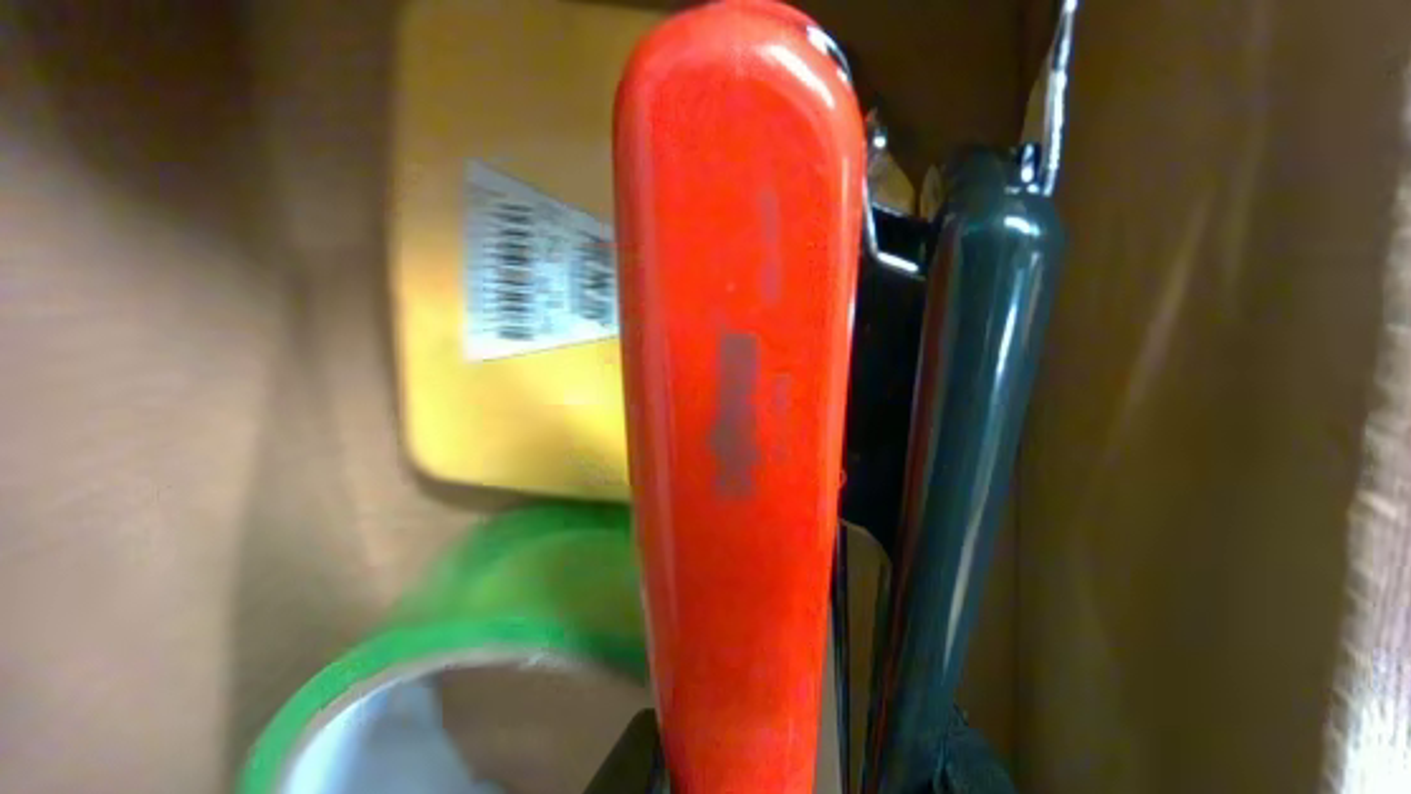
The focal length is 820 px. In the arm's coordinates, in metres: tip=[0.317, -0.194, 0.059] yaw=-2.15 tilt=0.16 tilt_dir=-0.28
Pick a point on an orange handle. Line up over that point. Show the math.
Orange handle: pixel (732, 380)
Spot straight below the gripper: (800, 747)
Gap right in the picture: about -0.003 m
Gap up in the picture: about 0.049 m
Picture right, in the arm's axes = (cos(yaw), sin(yaw)) = (cos(-2.15), sin(-2.15)) = (-0.547, -0.837)
Picture up, in the arm's axes = (-sin(yaw), cos(yaw)) = (0.837, -0.547)
Move = gap right * picture right + gap up * picture up = -0.003 * (-0.547, -0.837) + 0.049 * (0.837, -0.547) = (0.043, -0.024) m
Goal = tip + move = (0.317, -0.194) + (0.043, -0.024) = (0.360, -0.218) m
Distance to move = sqrt(0.043^2 + (-0.024)^2) = 0.049 m
Lined up already (within 0.02 m)? 0.049 >= 0.02, so no
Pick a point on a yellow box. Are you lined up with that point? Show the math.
Yellow box: pixel (504, 433)
Spot straight below the gripper: (800, 747)
Gap right in the picture: about -0.053 m
Gap up in the picture: about 0.023 m
Picture right, in the arm's axes = (cos(yaw), sin(yaw)) = (cos(-2.15), sin(-2.15)) = (-0.547, -0.837)
Picture up, in the arm's axes = (-sin(yaw), cos(yaw)) = (0.837, -0.547)
Move = gap right * picture right + gap up * picture up = -0.053 * (-0.547, -0.837) + 0.023 * (0.837, -0.547) = (0.048, 0.032) m
Goal = tip + move = (0.317, -0.194) + (0.048, 0.032) = (0.365, -0.162) m
Distance to move = sqrt(0.048^2 + 0.032^2) = 0.058 m
Lined up (within 0.02 m)? 0.058 >= 0.02, so no
